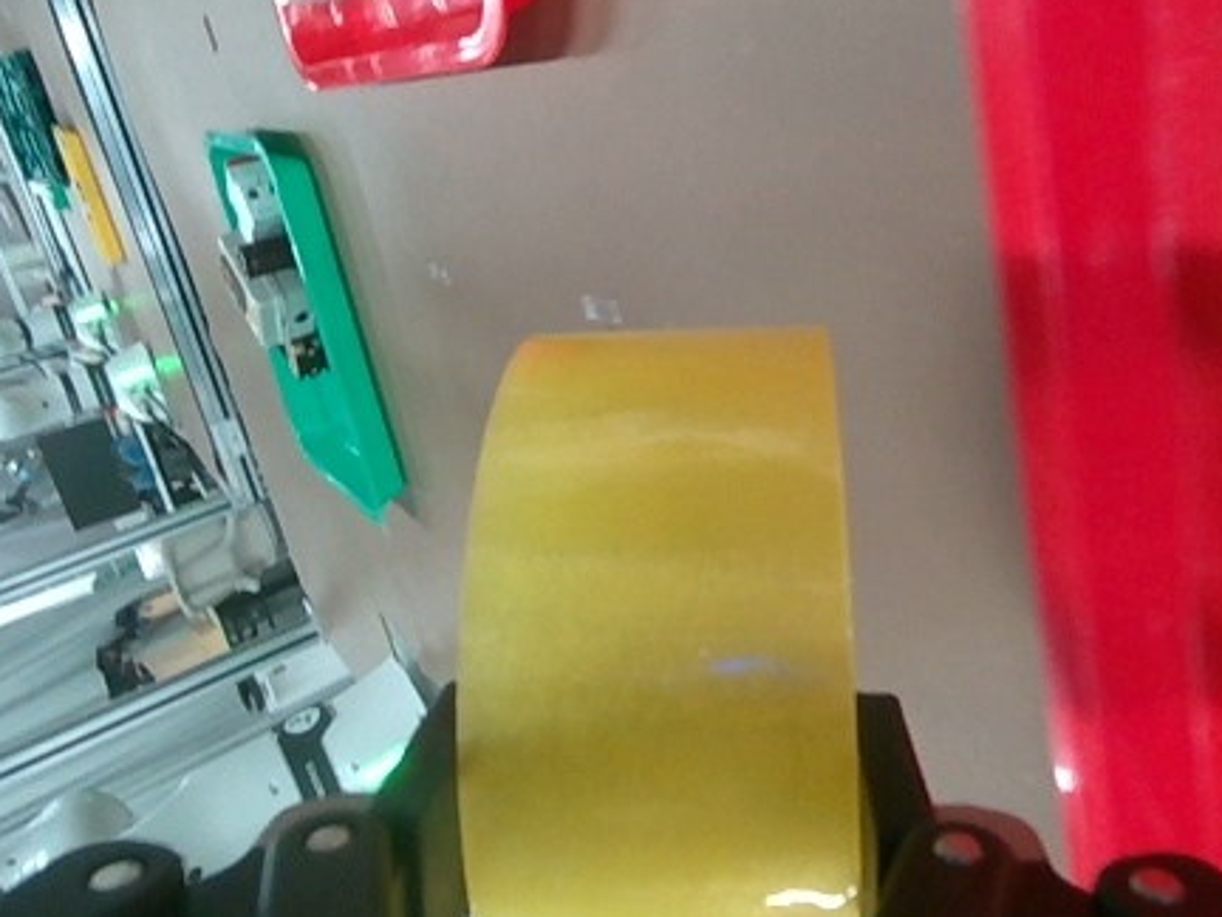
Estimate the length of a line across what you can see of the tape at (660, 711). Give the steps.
Physical size ~ 5.2 cm
Opposite edges: (460, 682), (853, 674)
Apparent size = sqrt((853 - 460)**2 + (682 - 674)**2) = 393 px
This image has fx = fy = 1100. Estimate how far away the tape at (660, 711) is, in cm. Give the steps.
Depth = focal length * physical size / apparent size = 1100 * 5.2 / 393 = 14.6 cm
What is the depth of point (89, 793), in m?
1.075
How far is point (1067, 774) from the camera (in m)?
0.278
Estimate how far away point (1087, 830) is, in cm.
28.0
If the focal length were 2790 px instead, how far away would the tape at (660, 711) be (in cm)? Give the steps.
Depth = focal length * physical size / apparent size = 2790 * 5.2 / 393 = 36.9 cm
